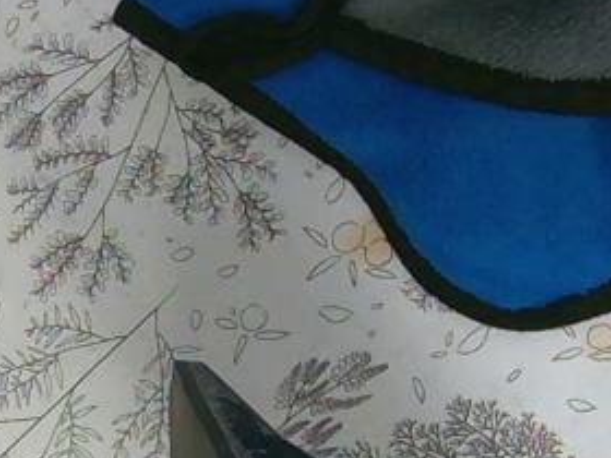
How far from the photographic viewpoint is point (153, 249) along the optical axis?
0.955ft

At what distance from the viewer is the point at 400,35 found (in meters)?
0.255

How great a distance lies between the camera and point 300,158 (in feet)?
0.939

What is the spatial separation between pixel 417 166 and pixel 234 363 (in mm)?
79

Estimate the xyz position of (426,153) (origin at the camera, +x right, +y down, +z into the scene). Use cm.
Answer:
(3.0, -1.9, 26.1)

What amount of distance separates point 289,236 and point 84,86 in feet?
0.265

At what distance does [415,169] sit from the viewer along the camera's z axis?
0.264m

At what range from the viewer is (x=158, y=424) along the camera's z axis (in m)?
0.290

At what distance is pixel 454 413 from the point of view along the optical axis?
280mm

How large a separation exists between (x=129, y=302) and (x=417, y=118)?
0.102 m

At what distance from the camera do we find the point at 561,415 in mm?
276

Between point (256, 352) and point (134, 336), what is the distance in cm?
3.9

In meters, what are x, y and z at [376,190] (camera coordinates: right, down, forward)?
(0.018, -0.010, 0.273)

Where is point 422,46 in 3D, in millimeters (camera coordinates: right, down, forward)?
(28, -46, 254)

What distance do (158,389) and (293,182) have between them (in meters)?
0.076

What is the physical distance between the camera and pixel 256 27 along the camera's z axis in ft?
0.853

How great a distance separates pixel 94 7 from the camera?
295 millimetres
